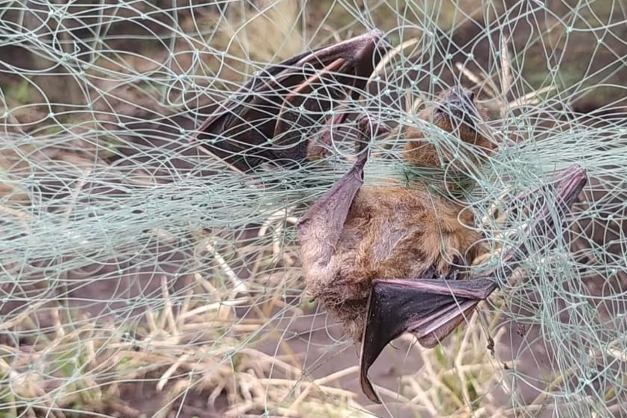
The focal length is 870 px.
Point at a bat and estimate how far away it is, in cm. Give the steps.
Location: (377, 222)
Endpoints: (269, 68), (469, 317)
Size in the image = sqrt((469 - 269)^2 + (317 - 68)^2) = 319 px
Physical size ≈ 15.5 cm
Depth = focal length * physical size / size in the image = 870 * 15.5 / 319 = 42.3 cm
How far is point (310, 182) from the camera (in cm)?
46.5
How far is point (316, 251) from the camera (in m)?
0.407
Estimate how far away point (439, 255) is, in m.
0.425
